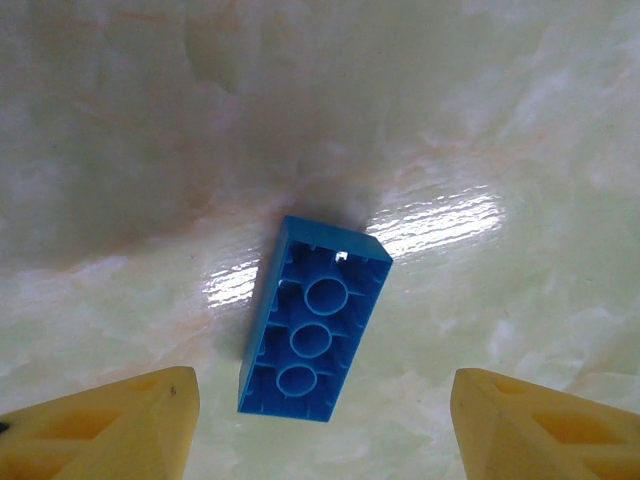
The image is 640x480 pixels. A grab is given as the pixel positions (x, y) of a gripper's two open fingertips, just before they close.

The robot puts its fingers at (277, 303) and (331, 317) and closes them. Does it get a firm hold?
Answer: No

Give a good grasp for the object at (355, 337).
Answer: [[225, 295], [376, 324]]

